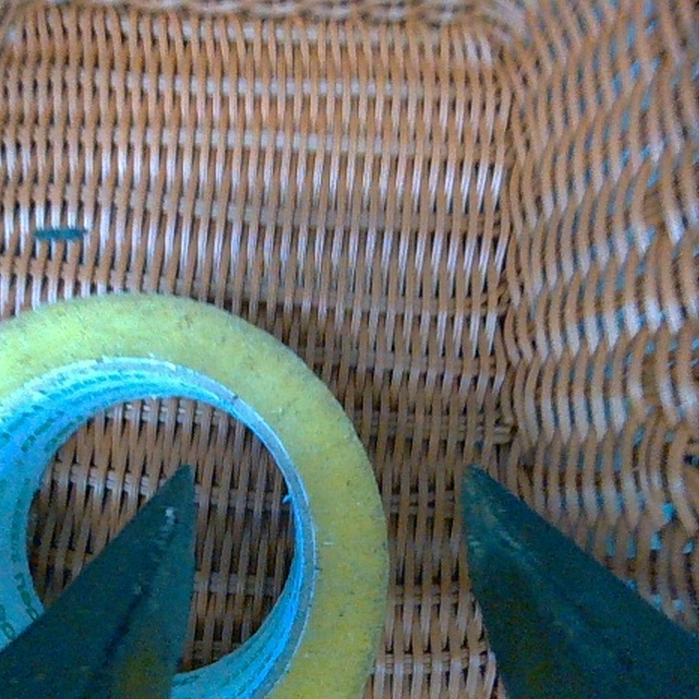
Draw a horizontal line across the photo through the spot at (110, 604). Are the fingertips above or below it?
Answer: Above.
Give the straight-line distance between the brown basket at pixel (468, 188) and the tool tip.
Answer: Approx. 12.5 centimeters.
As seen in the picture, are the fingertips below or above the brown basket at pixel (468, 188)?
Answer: Below.
